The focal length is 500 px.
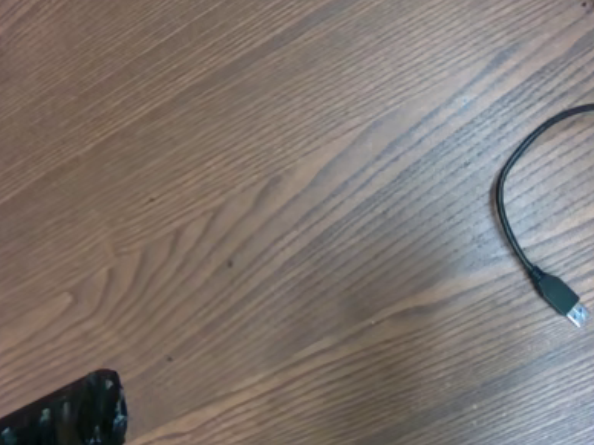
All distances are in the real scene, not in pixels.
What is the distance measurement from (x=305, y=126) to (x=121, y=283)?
182 mm

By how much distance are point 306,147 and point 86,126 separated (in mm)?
177

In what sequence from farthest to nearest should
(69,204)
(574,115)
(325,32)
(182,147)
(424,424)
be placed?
(69,204) → (182,147) → (325,32) → (424,424) → (574,115)

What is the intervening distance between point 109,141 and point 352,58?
196 mm

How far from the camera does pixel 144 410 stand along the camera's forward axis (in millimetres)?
387

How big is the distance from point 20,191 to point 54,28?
132 millimetres

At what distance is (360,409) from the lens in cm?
34.0

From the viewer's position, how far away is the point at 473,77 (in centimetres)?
32.6

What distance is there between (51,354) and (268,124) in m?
0.243

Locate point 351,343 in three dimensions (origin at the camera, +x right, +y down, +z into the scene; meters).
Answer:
(0.039, 0.084, 0.344)

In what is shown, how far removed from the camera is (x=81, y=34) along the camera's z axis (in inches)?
16.39

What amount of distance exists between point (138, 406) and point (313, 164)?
221mm

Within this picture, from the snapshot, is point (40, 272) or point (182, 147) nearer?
point (182, 147)

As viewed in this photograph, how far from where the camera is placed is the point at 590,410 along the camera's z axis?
0.971 feet

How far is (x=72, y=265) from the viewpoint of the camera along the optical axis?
0.409 metres

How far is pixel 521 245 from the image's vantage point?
0.313 metres

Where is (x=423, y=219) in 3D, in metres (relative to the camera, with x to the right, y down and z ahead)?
(0.087, -0.002, 0.333)

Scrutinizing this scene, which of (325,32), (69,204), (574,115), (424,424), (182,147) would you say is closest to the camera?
(574,115)

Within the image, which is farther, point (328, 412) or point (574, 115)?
point (328, 412)

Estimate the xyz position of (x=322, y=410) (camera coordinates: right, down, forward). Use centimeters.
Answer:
(1.9, 13.2, 34.8)

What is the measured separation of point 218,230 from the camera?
376 millimetres

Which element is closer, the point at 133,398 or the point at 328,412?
the point at 328,412

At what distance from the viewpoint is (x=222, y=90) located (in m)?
0.380
